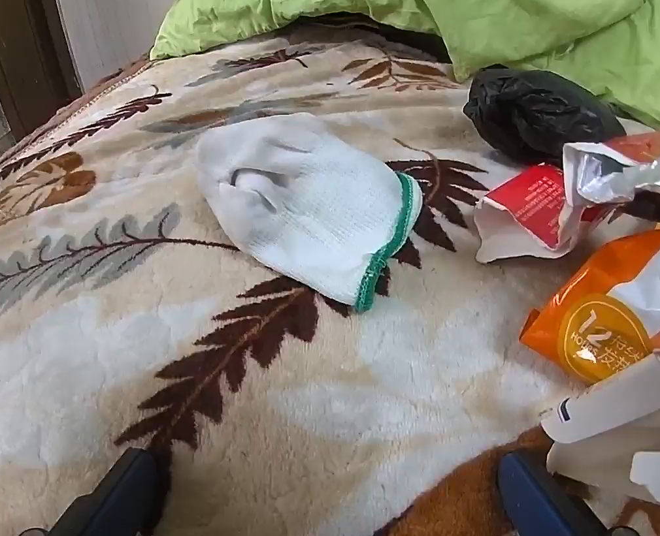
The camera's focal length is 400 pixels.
sensor-to-spot at <270, 432> distance ... 0.11 meters
range to the torn red box ... 0.16 meters
black plastic bag pixel ... <540, 110>
farther from camera (the spot at <515, 343> vs the spot at <176, 76>) ... the spot at <176, 76>
can see the leaf-patterned blanket ... yep
